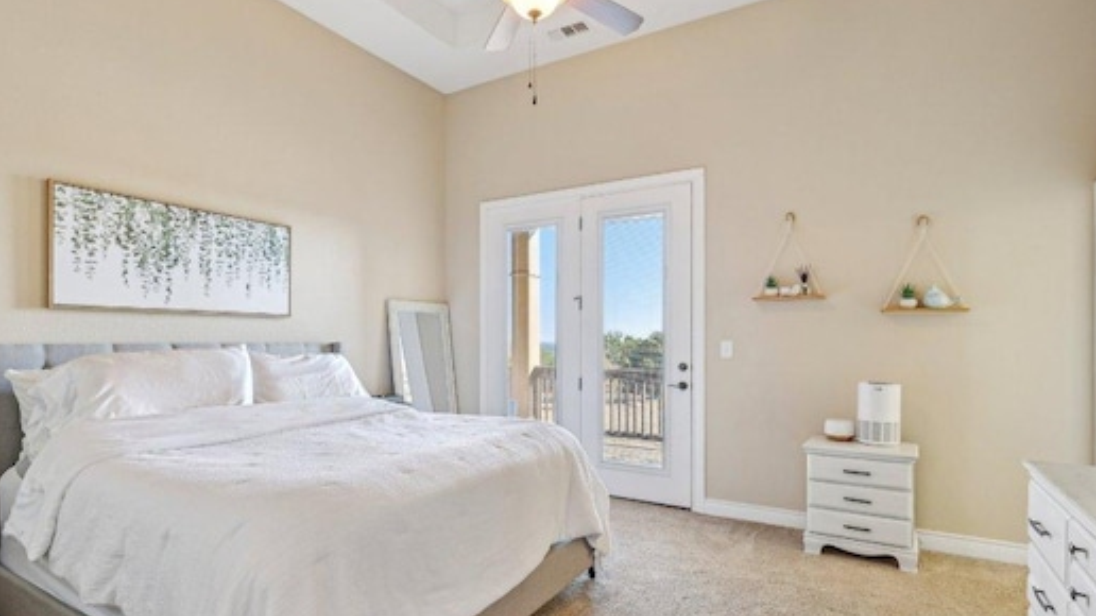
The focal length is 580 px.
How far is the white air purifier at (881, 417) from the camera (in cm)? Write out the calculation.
Edge pixels: (879, 382), (879, 445)
Actual span: about 35.5 cm
Apparent span = 445 - 382 = 63 px
Distance from the camera = focal length * actual span / apparent span = 580 * 35.5 / 63 = 326.8 cm
